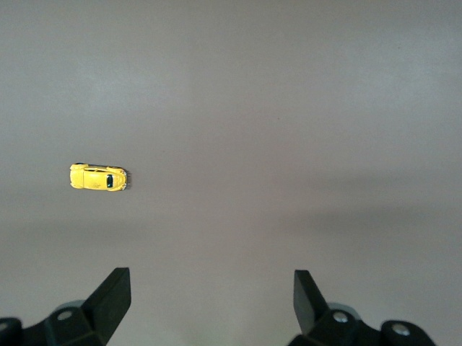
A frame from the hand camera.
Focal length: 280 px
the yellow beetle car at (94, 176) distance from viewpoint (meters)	0.518
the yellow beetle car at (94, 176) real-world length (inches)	4.1
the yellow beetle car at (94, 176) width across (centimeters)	4.7
